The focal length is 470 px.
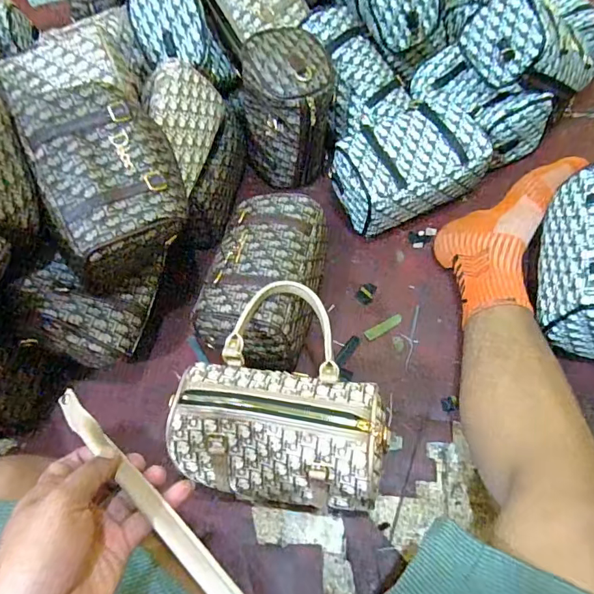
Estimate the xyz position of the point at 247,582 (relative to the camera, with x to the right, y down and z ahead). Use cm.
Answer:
(-5.5, 31.3, 51.7)

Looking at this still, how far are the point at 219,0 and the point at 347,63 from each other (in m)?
0.23

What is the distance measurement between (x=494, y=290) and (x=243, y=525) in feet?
1.40

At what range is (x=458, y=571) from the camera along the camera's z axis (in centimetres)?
37.5

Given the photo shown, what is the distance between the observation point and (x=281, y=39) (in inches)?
28.60

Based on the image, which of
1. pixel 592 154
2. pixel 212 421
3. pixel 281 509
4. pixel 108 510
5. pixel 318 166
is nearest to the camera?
pixel 108 510

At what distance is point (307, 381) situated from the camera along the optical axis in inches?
19.16

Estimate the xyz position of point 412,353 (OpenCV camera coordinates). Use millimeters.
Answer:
(160, 79, 652)

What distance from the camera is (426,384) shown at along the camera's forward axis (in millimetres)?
621

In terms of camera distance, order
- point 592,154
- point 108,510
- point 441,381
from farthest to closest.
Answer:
point 592,154
point 441,381
point 108,510

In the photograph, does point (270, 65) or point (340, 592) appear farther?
point (270, 65)

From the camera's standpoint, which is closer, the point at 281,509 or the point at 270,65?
the point at 281,509

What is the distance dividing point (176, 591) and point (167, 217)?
1.245ft

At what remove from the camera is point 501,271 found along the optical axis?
0.63 m

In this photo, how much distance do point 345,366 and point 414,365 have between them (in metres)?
0.09

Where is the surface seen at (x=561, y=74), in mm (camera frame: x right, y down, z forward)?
(423, -356, 756)

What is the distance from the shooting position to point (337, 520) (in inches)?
21.21

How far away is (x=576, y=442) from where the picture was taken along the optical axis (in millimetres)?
436

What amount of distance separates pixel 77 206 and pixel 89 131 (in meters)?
0.10

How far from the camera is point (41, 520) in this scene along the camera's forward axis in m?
0.28

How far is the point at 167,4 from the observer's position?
73.1 cm

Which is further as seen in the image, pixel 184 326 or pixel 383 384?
pixel 184 326

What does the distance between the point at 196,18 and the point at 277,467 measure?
0.68 m
